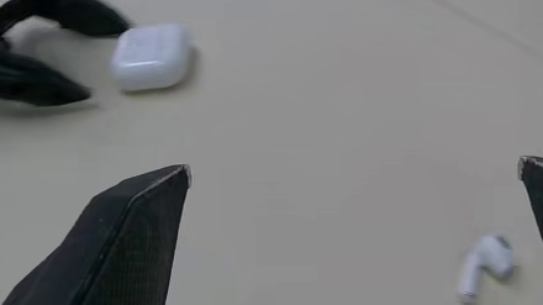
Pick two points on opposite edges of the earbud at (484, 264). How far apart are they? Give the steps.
Real span ≈ 2.5 cm
Edges: (457, 285), (510, 246)
Apparent span = √((510 − 457)² + (285 − 246)²) = 66 px
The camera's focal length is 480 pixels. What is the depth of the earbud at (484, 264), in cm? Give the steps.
Depth = focal length × real span ÷ apparent span = 480 × 2.5 ÷ 66 = 18.2 cm
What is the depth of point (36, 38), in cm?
33.1
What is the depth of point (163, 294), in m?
0.083
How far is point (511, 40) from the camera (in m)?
0.293
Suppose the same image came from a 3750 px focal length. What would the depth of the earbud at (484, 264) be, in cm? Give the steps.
Depth = focal length × real span ÷ apparent span = 3750 × 2.5 ÷ 66 = 142.0 cm
